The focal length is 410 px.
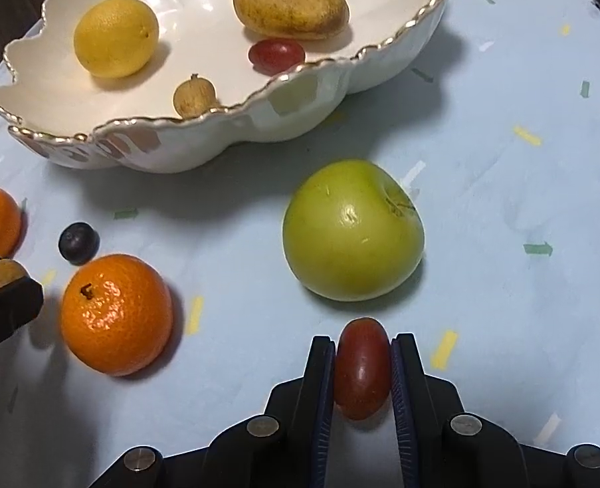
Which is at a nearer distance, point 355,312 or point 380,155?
point 355,312

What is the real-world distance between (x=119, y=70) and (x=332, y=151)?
0.487 ft

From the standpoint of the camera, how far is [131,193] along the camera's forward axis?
20.1 cm

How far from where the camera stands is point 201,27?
10.09 inches

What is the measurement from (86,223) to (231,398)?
11.4 cm

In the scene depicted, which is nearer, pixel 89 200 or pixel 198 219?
pixel 198 219

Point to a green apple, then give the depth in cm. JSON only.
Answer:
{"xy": [353, 229], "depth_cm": 12.2}

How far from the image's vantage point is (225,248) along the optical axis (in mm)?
174

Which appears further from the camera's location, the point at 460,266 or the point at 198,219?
the point at 198,219

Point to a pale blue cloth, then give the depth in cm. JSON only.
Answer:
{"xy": [554, 181], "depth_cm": 15.7}

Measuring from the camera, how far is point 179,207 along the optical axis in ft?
0.623

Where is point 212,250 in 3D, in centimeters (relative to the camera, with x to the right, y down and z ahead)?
(-3.8, 0.3, 17.5)

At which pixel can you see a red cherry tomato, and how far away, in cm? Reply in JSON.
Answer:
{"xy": [361, 367], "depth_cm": 11.0}

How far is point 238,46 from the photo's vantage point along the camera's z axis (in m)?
0.235

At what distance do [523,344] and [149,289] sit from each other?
0.137m

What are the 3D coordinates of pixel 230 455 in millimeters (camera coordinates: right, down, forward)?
(-14, 39, 68)

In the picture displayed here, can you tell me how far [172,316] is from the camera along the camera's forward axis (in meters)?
0.163

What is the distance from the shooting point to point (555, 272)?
139 mm

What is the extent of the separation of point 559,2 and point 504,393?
27.3 cm

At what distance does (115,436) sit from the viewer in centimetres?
14.2
